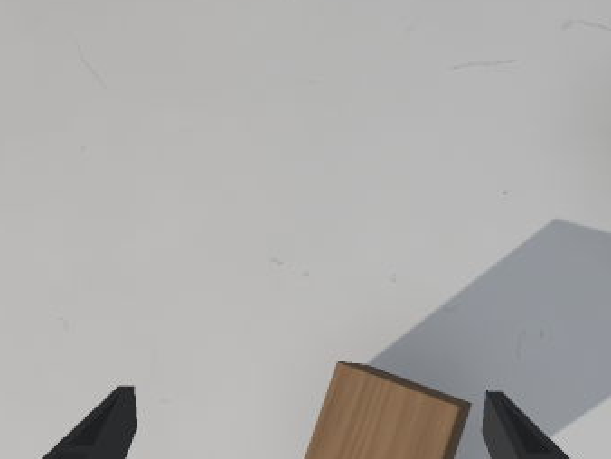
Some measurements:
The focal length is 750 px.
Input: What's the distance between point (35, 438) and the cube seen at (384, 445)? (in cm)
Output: 16.5 cm
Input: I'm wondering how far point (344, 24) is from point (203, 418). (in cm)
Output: 16.9 cm
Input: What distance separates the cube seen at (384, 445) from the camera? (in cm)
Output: 23.0 cm
